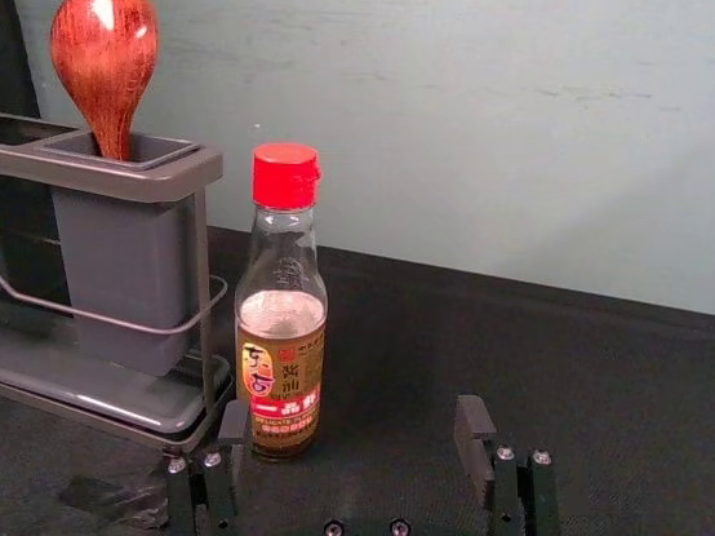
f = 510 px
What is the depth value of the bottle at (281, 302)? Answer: Around 23.8 centimeters.
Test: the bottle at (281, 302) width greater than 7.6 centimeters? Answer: No.
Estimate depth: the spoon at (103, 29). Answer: Around 24.2 centimeters.
